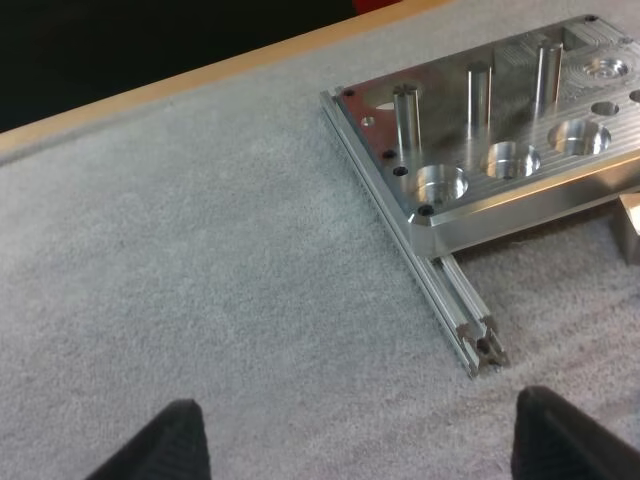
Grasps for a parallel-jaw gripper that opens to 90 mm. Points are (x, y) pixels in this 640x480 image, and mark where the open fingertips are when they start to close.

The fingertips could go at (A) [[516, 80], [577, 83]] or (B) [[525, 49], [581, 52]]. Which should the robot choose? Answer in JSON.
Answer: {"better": "A", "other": "misses"}

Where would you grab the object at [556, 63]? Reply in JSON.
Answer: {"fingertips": [[525, 83], [568, 80]]}

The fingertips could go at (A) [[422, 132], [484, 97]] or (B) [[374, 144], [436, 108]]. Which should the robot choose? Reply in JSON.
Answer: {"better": "B", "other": "finger_hits_object"}

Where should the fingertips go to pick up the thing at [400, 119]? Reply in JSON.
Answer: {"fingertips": [[372, 116], [442, 137]]}

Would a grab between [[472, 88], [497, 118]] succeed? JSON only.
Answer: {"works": true}

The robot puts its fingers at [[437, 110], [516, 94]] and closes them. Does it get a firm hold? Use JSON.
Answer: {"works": true}

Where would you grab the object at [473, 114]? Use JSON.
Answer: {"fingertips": [[460, 101], [498, 107]]}

